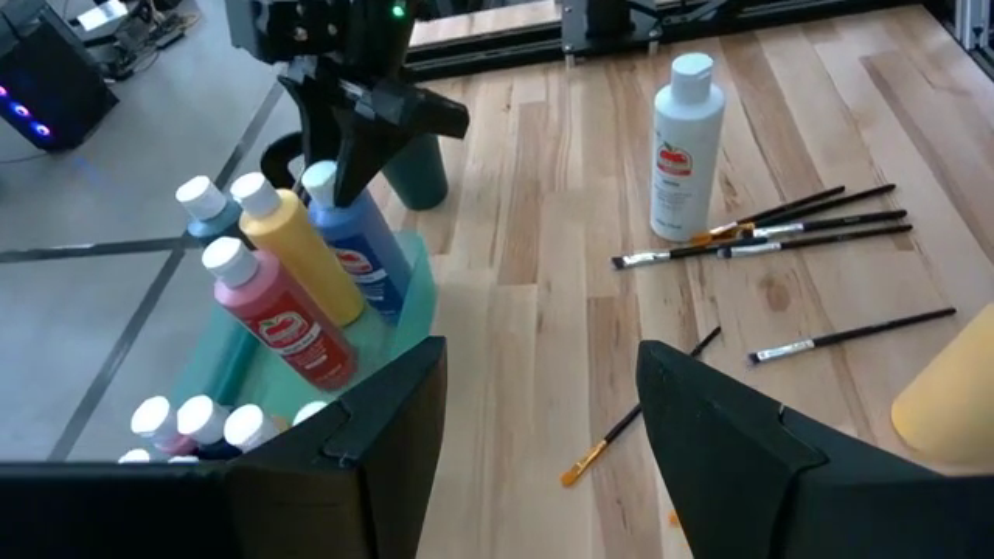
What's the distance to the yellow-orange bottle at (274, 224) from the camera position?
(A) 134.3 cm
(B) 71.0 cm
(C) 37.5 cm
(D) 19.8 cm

C

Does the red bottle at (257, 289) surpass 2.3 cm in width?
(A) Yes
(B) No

A

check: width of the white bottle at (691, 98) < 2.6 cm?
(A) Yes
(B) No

B

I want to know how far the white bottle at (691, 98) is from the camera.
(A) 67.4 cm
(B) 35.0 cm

B

